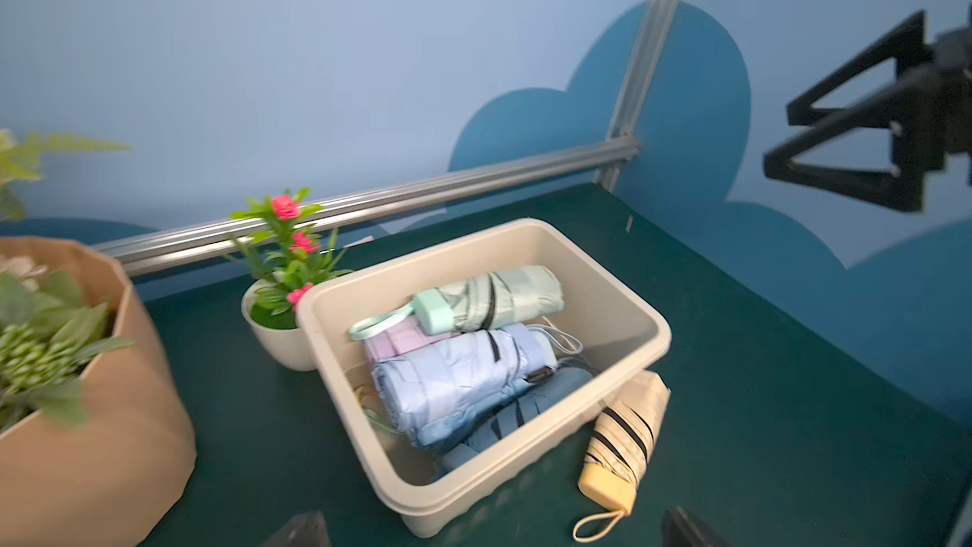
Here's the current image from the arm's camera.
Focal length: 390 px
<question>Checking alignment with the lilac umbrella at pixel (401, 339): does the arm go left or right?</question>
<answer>For the lilac umbrella at pixel (401, 339), it's left.</answer>
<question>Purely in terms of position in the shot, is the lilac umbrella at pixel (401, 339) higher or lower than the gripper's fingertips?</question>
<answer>The lilac umbrella at pixel (401, 339) is higher in the shot.</answer>
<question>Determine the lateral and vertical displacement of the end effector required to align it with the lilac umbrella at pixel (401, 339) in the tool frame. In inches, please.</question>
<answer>Go 3.2 in left and 4.0 in down.</answer>
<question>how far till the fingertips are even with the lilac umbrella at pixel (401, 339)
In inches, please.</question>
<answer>Approximately 9.2 in.</answer>
